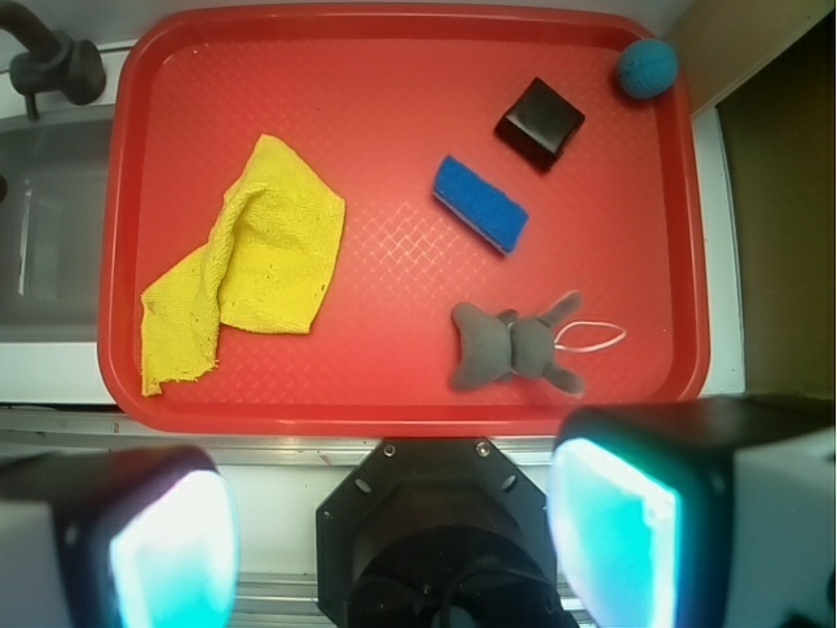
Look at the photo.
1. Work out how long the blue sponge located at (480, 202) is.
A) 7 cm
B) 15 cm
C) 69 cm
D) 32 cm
A
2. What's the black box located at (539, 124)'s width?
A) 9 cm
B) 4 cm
B
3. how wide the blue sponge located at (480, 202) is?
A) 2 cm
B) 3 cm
B
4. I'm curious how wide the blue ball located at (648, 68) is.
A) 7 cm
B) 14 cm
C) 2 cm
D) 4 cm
D
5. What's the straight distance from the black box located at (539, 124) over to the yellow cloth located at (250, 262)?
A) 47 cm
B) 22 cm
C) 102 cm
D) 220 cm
B
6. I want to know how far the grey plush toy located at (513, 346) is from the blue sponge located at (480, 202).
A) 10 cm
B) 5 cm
A
